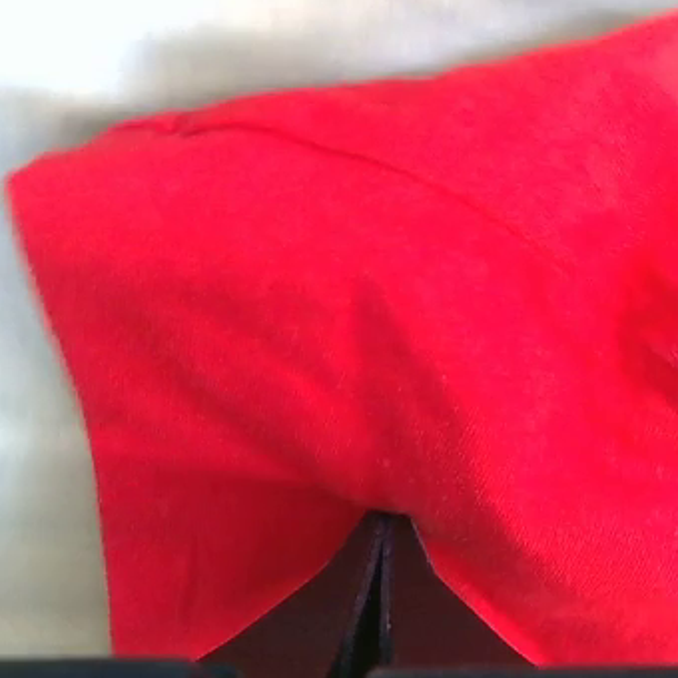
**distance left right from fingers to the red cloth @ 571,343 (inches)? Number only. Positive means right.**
1.3

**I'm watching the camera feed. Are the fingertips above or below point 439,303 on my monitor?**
below

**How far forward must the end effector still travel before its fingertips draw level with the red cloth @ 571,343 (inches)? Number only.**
0.8

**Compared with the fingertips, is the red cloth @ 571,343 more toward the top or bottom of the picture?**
top

